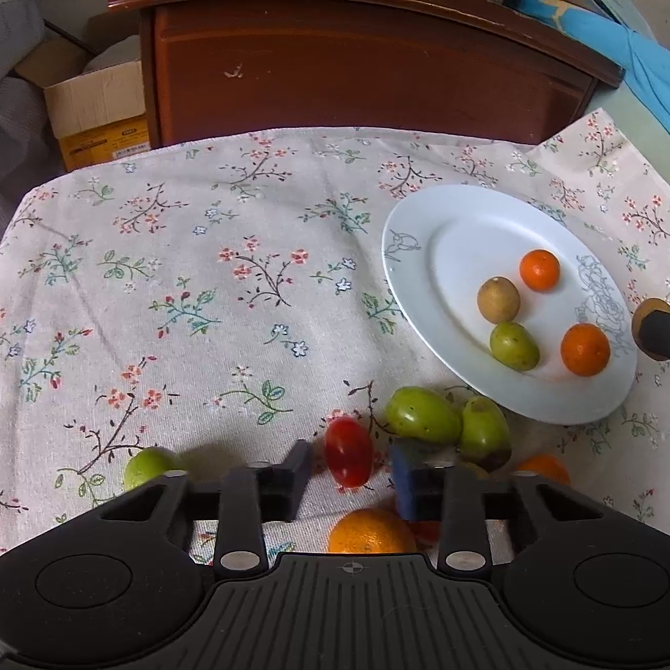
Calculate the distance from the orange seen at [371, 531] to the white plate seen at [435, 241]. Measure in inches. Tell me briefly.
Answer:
Just about 7 inches.
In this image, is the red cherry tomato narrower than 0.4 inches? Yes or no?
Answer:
no
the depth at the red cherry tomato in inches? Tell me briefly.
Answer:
That's 6 inches.
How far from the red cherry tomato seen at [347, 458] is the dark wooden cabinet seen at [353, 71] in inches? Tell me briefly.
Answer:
Somewhere around 12 inches.
